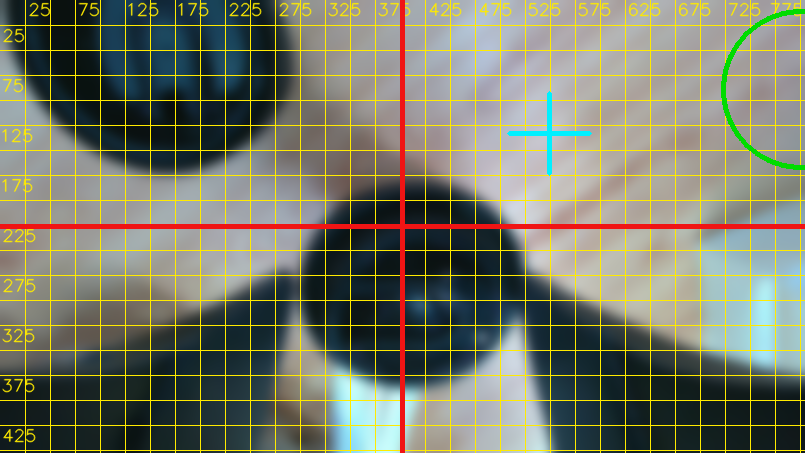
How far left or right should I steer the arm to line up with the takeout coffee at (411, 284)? right by 0.002 m
